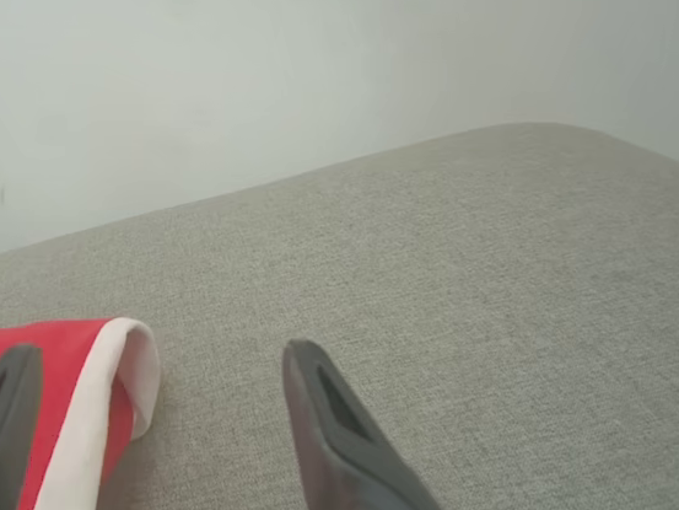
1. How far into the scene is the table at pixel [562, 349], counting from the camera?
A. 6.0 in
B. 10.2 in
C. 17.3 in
B
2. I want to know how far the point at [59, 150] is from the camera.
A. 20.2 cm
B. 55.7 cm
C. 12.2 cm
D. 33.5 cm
B
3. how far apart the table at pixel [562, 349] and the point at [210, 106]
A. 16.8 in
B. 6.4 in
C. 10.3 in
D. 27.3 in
A
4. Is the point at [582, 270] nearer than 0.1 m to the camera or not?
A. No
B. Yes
A
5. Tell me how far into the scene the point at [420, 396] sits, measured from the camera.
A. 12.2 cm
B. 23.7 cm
B
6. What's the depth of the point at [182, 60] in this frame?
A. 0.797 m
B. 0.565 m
B
